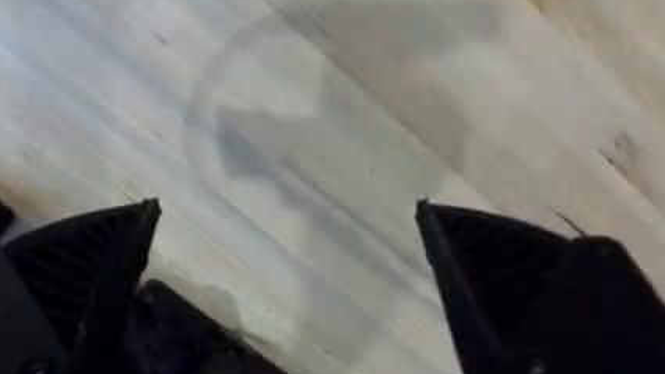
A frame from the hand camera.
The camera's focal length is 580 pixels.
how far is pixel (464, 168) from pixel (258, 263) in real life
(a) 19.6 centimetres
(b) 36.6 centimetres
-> a
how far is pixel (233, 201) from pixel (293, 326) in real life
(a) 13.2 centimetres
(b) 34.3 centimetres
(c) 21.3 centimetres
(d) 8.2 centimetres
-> a
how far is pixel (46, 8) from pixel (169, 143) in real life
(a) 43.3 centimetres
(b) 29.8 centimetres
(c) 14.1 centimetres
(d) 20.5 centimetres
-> c
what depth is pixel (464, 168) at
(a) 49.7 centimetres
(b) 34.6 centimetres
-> a
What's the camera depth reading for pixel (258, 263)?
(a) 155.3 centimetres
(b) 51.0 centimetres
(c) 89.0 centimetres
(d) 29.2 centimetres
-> b
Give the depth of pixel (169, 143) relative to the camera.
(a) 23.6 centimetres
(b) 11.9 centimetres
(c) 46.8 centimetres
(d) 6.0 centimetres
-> c
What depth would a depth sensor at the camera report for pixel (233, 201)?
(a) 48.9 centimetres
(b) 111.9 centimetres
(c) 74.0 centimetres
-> a
